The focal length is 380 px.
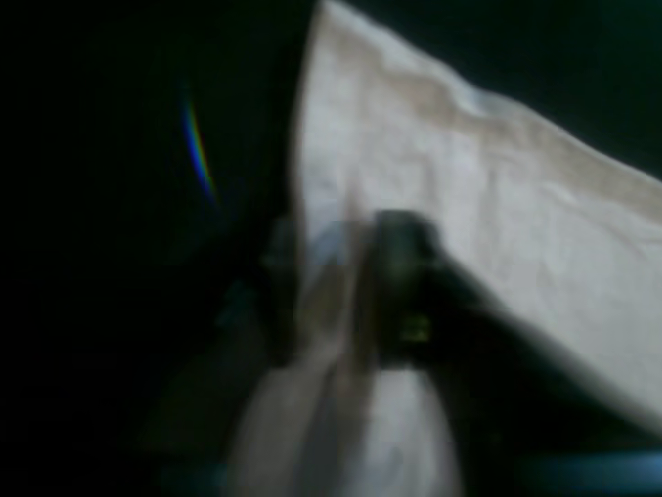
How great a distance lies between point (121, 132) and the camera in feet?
0.345

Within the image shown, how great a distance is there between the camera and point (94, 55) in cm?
10.5

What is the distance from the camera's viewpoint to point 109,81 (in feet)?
0.345

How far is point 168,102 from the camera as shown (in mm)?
109

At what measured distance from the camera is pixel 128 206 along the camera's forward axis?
10.5 centimetres

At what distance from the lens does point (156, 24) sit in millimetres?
109

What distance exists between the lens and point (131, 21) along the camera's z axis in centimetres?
10.7
